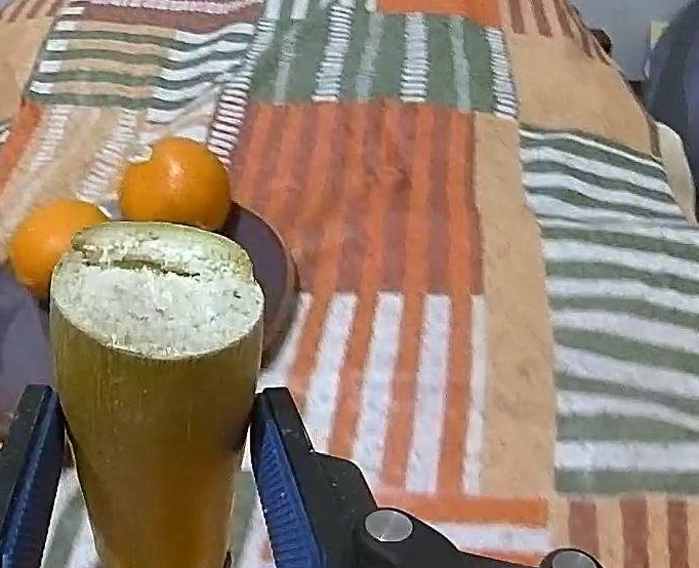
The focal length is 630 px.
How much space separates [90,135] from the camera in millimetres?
466

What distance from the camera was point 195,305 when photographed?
9.8 cm

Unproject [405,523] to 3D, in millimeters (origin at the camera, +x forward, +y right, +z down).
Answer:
(83, 9, 32)

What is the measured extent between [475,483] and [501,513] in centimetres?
1.8

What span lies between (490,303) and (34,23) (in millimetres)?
494

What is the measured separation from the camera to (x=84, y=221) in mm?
327

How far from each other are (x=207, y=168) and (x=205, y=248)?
248 mm

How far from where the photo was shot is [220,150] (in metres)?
0.430

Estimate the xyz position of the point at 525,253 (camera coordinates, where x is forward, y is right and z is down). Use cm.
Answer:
(33.6, 9.7, -1.5)

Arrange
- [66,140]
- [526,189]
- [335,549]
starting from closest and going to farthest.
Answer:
[335,549]
[526,189]
[66,140]

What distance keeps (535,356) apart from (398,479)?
0.085 metres

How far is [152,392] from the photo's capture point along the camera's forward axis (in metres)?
0.094

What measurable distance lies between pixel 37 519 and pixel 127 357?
0.096ft

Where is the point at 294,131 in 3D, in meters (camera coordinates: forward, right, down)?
(0.437, -0.036, -0.106)

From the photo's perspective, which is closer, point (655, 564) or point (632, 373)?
point (655, 564)

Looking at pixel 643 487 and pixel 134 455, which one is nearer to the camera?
pixel 134 455

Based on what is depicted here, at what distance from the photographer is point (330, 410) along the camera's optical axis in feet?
0.911

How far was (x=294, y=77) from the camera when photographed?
465mm

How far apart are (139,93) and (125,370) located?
1.497 feet

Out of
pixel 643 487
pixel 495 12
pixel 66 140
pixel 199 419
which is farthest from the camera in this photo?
pixel 495 12

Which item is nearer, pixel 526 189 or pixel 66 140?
pixel 526 189

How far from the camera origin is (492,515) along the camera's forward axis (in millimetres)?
243

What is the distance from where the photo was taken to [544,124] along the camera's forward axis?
1.448 feet
